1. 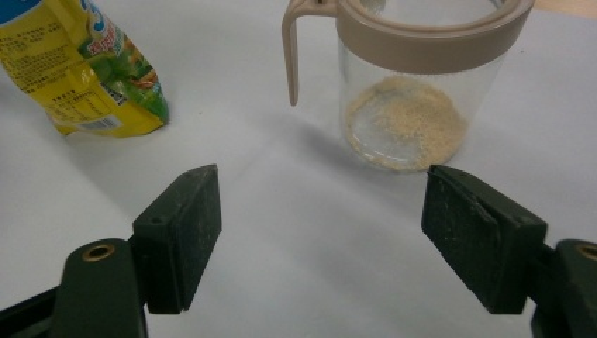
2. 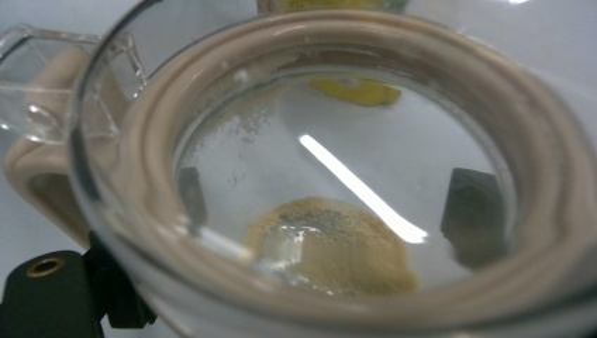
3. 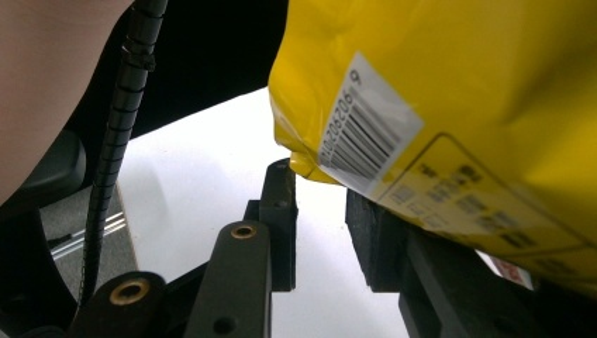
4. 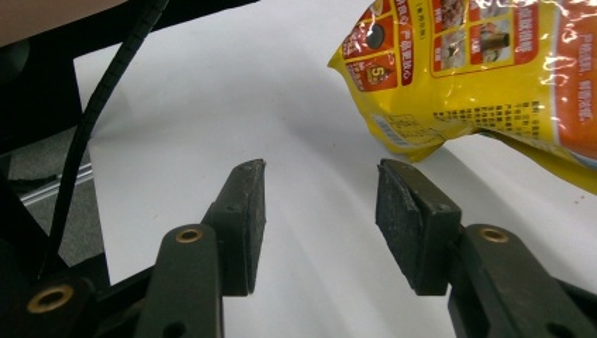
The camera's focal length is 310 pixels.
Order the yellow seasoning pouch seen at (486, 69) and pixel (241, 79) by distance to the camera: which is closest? the yellow seasoning pouch seen at (486, 69)
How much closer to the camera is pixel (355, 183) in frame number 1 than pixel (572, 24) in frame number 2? 5 cm
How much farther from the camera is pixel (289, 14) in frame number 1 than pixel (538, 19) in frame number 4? 4 cm
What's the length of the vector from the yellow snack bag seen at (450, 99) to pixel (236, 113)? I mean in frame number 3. around 37 cm
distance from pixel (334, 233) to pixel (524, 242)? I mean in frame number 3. around 21 cm
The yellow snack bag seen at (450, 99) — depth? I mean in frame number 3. around 6 cm
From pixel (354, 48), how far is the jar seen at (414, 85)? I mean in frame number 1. around 3 cm
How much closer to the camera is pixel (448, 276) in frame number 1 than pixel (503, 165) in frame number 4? 5 cm
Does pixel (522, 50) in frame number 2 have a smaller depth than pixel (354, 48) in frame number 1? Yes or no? no
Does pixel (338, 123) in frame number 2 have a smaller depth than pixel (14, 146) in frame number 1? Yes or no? yes
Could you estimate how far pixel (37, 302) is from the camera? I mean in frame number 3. around 25 cm
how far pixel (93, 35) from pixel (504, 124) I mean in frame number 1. around 26 cm
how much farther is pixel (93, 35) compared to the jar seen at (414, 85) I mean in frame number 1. around 5 cm
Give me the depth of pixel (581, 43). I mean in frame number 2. around 22 cm
